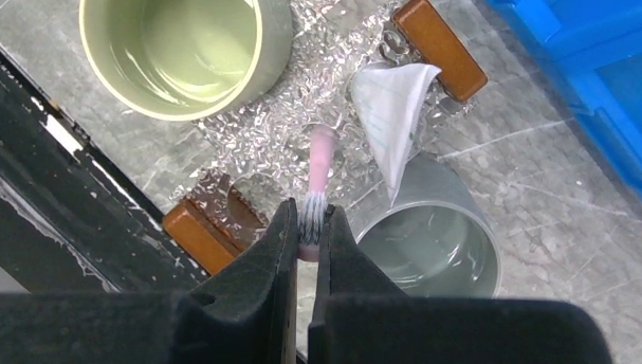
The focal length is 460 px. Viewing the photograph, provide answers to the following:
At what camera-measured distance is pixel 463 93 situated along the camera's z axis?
237 millimetres

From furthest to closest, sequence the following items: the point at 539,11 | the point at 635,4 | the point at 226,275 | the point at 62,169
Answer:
1. the point at 62,169
2. the point at 539,11
3. the point at 635,4
4. the point at 226,275

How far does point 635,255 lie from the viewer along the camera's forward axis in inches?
13.66

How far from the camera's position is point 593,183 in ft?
1.084

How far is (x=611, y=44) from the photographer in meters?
0.223

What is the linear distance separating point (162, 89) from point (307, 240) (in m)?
0.227

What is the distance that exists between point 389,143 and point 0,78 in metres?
0.294

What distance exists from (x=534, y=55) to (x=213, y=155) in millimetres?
224

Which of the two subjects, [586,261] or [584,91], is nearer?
[584,91]

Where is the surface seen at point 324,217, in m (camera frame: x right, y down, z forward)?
(0.001, 0.010, 0.130)

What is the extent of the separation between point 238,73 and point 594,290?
316 millimetres

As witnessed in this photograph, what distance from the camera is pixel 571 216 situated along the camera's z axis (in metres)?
0.339

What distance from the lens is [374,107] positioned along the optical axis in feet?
0.642

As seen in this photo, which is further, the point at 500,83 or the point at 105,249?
the point at 105,249

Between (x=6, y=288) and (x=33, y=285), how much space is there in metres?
0.022

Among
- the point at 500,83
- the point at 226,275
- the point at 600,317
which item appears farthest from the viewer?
the point at 600,317

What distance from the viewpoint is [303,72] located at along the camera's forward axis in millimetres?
311

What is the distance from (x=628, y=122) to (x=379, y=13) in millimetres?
165

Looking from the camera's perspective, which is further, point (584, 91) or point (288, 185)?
point (288, 185)

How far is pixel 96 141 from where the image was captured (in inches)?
13.03

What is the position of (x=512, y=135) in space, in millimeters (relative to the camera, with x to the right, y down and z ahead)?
(136, -33, 321)

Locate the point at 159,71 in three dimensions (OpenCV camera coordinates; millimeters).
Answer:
(-108, -74, 306)

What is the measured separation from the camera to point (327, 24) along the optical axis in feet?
0.990
